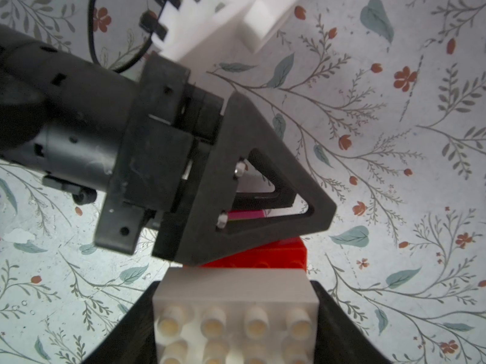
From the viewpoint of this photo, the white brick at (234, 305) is 7.2 centimetres away.
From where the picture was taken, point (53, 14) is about 14.7 centimetres away.
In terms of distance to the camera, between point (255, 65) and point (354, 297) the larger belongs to point (354, 297).
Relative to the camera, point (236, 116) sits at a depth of 7.5 centimetres.
